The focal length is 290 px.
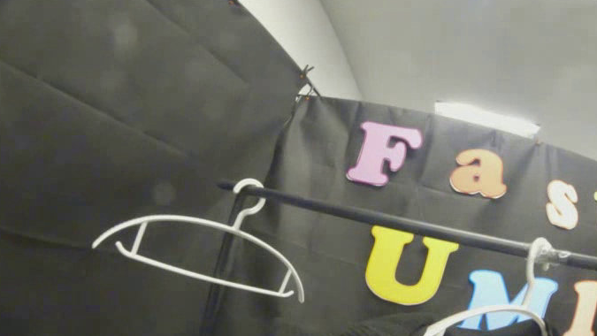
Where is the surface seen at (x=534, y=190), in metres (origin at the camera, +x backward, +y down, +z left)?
(-0.796, 0.061, -0.891)

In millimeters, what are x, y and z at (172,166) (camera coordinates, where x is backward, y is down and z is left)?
(-832, -15, 400)

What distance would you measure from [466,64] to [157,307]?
317.2cm

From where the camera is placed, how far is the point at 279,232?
42.84 inches

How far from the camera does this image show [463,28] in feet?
6.402

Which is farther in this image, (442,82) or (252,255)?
(442,82)

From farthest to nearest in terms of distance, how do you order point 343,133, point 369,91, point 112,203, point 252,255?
point 369,91
point 343,133
point 252,255
point 112,203

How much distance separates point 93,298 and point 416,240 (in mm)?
1078

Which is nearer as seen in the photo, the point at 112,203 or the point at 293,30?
the point at 112,203

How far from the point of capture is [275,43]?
1.325 m

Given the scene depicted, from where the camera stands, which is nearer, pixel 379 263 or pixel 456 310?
pixel 456 310

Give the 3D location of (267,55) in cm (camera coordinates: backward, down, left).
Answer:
(-127.7, -62.8, 16.0)

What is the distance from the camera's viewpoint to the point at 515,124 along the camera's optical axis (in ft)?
8.210

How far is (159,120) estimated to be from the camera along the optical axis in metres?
0.781

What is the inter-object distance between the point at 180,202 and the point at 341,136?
81.9 centimetres

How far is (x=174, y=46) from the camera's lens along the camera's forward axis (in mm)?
799

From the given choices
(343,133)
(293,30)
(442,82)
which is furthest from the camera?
(442,82)

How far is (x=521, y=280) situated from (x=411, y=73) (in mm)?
2807

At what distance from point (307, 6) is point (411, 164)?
6.263 ft

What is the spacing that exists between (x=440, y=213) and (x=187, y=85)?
1040mm

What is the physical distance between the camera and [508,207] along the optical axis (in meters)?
0.812

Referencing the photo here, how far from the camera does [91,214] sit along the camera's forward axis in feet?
1.893

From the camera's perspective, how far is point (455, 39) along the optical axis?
212.0 cm
